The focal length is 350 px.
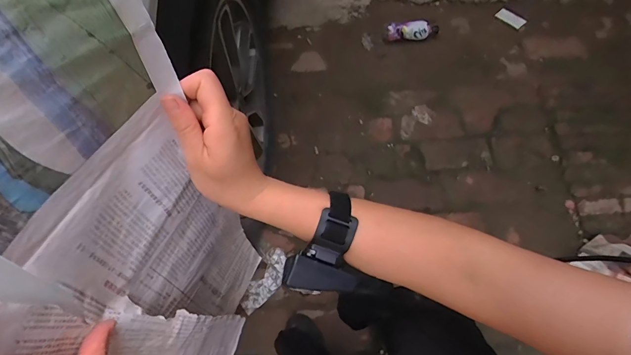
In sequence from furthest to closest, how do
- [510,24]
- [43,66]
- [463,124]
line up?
[510,24] > [463,124] > [43,66]

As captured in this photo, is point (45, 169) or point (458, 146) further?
point (458, 146)

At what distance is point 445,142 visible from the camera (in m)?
1.181

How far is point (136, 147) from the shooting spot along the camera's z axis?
0.895 feet

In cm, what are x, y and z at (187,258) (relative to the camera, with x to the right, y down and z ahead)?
(-13.8, 8.7, 37.5)

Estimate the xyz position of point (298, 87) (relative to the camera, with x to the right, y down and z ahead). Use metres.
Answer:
(-0.064, -0.336, 1.308)

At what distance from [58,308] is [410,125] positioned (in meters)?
1.174

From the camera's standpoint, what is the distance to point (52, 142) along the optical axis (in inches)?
8.19

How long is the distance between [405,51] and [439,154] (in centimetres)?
53.4

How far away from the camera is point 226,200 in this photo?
1.038 feet

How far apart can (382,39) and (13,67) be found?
1.437 metres

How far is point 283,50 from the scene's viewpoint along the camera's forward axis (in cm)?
139.2

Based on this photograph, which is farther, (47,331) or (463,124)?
(463,124)

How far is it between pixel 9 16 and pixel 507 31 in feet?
5.749

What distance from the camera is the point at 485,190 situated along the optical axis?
1.132 m

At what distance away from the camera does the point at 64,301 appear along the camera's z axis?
0.240 m

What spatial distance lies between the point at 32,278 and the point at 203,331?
22.6 centimetres

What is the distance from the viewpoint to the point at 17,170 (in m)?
0.195

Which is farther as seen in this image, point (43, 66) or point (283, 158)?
point (283, 158)

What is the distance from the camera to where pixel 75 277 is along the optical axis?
9.74 inches

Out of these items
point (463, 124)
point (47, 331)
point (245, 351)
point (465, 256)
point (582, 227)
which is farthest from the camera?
point (463, 124)

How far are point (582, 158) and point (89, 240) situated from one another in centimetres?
143.9

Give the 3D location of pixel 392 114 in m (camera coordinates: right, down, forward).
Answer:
(0.284, -0.229, 1.280)
